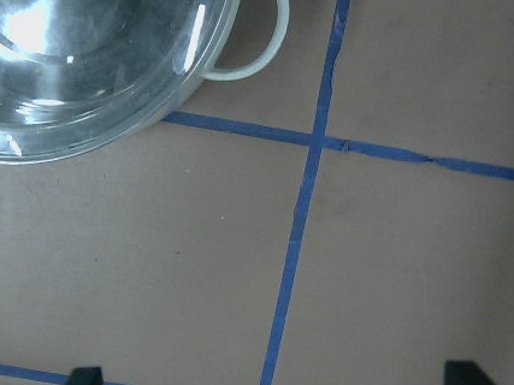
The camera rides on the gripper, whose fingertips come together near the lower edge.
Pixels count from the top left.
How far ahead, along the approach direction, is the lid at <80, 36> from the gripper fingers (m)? It's 0.237 meters.
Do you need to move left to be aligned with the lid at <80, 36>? Yes.
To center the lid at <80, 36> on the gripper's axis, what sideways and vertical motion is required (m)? You'd move 0.116 meters to the left and 0.132 meters up.
